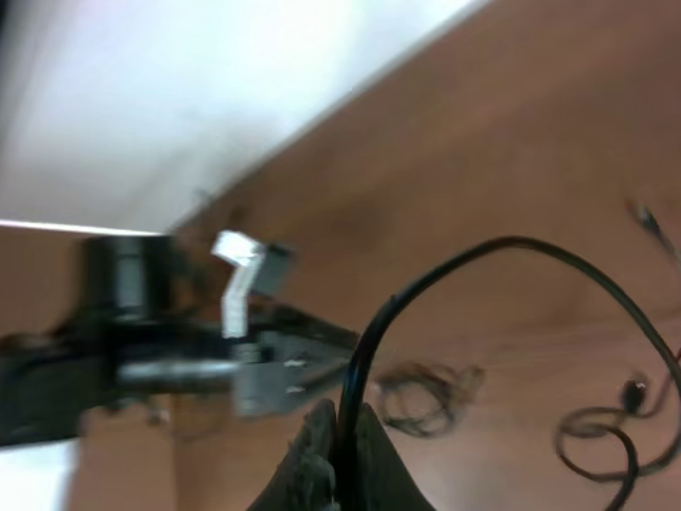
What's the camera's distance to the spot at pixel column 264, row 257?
around 34.4 cm
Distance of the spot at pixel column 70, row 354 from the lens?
around 30.8 cm
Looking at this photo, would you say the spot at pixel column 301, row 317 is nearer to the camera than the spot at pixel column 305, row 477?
no
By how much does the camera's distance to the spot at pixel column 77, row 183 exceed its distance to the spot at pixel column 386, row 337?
around 23.6 cm
